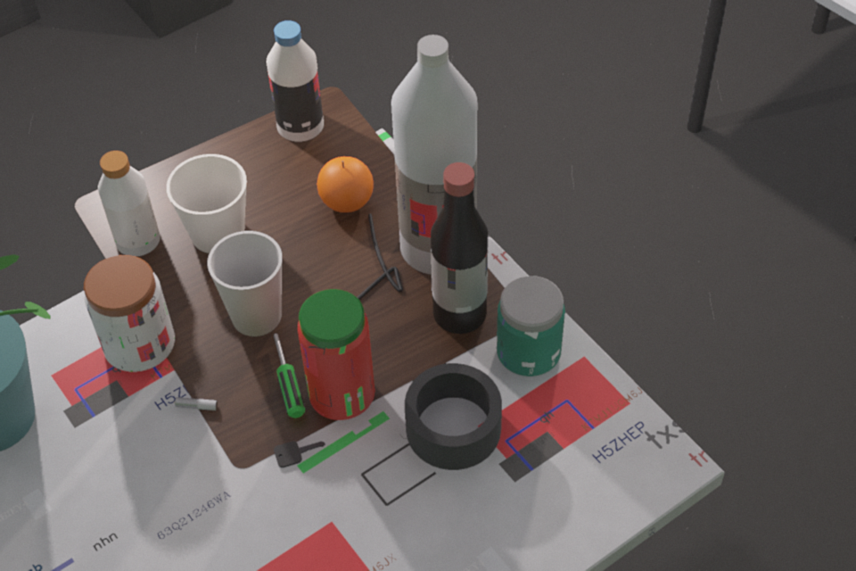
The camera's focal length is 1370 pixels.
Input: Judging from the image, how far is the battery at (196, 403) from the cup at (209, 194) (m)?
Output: 0.28 metres
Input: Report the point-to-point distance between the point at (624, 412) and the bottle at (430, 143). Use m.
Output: 0.35 metres
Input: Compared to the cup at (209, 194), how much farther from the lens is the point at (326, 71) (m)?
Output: 1.08 metres
